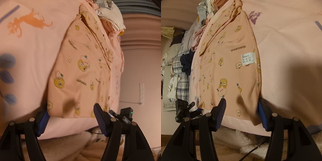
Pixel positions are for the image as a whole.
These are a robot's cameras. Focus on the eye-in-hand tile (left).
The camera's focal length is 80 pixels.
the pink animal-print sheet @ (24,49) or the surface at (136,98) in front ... pink animal-print sheet @ (24,49)
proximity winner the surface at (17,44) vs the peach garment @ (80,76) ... surface at (17,44)
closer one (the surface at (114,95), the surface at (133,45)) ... surface at (114,95)
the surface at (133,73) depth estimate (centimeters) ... 129.0
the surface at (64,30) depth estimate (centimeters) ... 13.7
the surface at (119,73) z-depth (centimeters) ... 93.2
